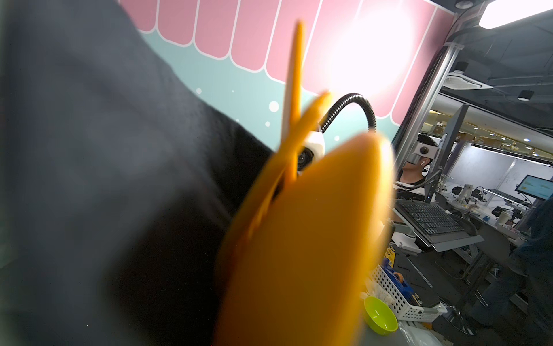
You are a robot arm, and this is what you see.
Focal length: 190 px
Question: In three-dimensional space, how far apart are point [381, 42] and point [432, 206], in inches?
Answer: about 23.5 in

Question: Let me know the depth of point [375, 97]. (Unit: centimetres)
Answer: about 60.6 cm

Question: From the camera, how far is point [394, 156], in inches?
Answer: about 25.4 in

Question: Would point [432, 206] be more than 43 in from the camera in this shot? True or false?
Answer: false

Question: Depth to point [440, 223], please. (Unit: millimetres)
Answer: about 672 mm

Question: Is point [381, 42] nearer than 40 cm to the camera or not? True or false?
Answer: false

